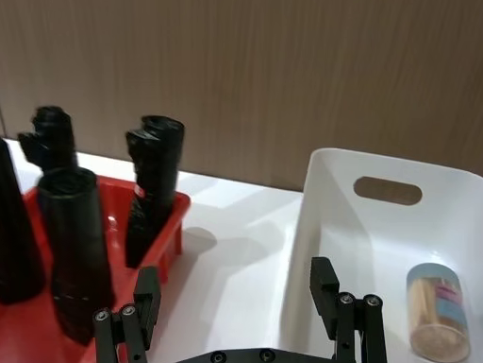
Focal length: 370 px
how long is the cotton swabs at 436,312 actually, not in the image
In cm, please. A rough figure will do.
9cm, roughly.

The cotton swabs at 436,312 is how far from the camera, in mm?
324mm, roughly.

